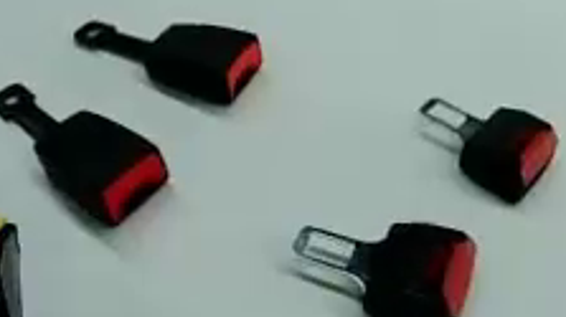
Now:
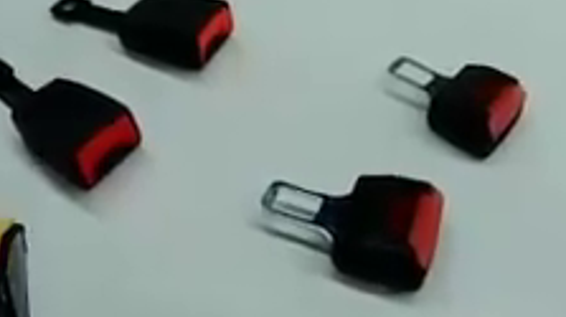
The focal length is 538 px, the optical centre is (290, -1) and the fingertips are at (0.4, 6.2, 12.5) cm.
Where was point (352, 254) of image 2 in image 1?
[384, 302]
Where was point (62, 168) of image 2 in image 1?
[86, 204]
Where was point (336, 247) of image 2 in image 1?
[368, 294]
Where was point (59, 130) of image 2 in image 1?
[84, 166]
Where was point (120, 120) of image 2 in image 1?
[148, 158]
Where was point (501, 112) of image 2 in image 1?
[533, 159]
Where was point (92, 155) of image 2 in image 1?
[119, 193]
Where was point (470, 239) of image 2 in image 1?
[500, 285]
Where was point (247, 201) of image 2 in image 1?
[278, 245]
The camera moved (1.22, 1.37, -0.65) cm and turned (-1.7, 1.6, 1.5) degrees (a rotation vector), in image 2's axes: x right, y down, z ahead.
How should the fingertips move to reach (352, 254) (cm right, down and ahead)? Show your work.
Same point in image 1: (384, 302)
Lens distortion: too large to triangulate
Depth by eye ≈ 23.4 cm
Right of the camera ≈ 2.9 cm
Down from the camera ≈ 12.2 cm
Offset = (right, down, depth) - fingertips = (2.9, 12.2, 23.4) - (0.4, 6.2, 12.5) = (2.5, 6.0, 10.9) cm
Would closing now pinch that exact spot? no
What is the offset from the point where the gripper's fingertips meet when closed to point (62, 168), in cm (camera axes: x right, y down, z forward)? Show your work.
Same point in image 1: (86, 204)
Lens distortion: too large to triangulate
Depth by eye ≈ 27.5 cm
Right of the camera ≈ -13.0 cm
Down from the camera ≈ 9.6 cm
Offset = (right, down, depth) - fingertips = (-13.0, 9.6, 27.5) - (0.4, 6.2, 12.5) = (-13.4, 3.4, 15.0) cm
Would closing now pinch that exact spot? no
